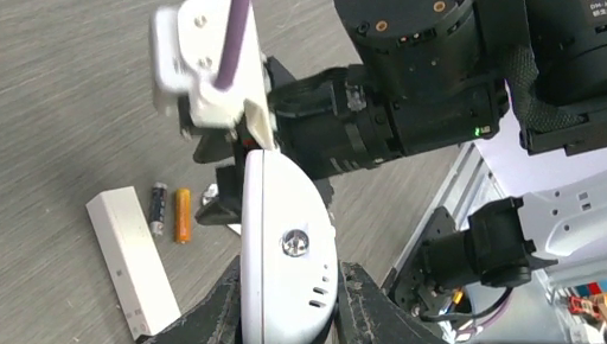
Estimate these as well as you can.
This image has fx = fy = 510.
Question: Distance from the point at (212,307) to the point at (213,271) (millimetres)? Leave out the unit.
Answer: 318

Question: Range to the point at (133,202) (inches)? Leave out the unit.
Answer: 13.7

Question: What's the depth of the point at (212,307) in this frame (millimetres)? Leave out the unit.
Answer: 99

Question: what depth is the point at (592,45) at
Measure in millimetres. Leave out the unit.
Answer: 226

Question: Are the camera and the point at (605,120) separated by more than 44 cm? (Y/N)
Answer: N

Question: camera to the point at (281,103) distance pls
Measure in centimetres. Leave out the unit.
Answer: 28.2

